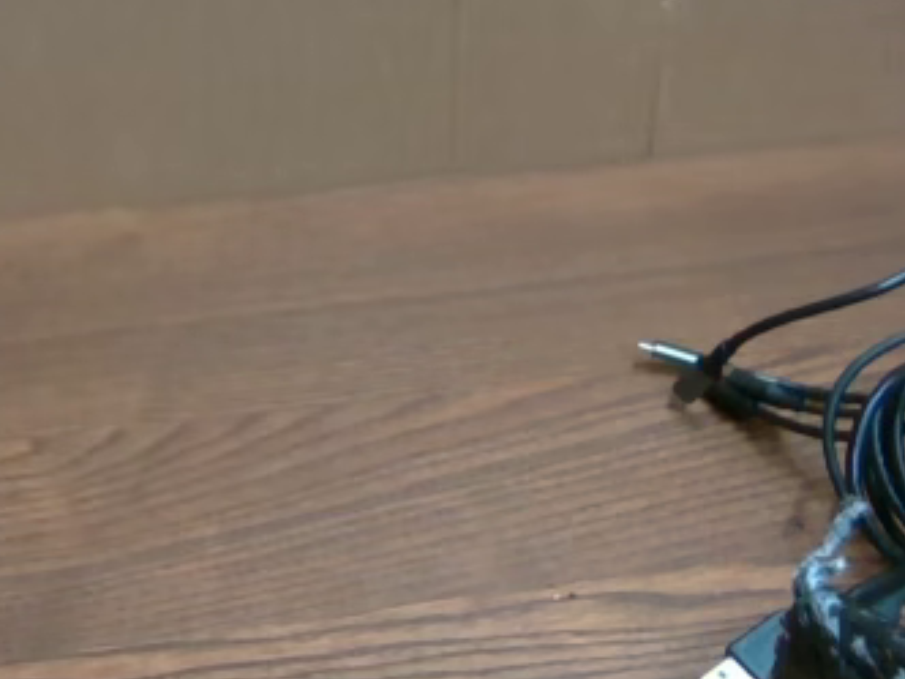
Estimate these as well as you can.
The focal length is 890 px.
To aim at the small connector @ (740, 677), where should the TCP go, across and up or down (centimetres)?
right by 10.6cm, down by 12.6cm
How far does the hand have to reach forward to get level with the small connector @ (740, 677) (centimetres)?
10.2cm
